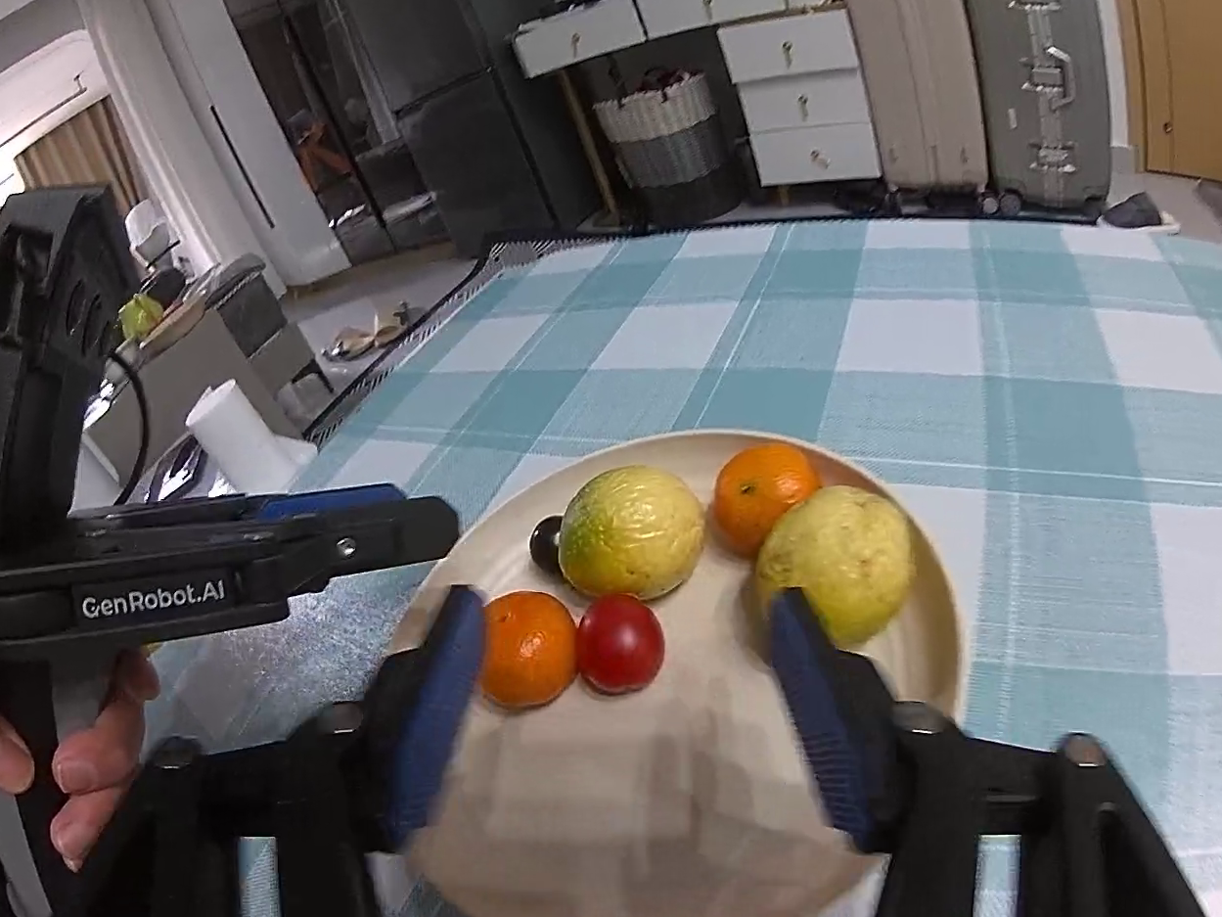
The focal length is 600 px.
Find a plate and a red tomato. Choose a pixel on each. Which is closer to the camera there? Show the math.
Plate: pixel (656, 826), depth ≈ 15.3 cm
Red tomato: pixel (617, 635), depth ≈ 18.1 cm
Comparison: 15.3 < 18.1
Answer: plate
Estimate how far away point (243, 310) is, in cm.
136.5
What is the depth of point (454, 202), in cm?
201.3
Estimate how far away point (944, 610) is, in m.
0.153
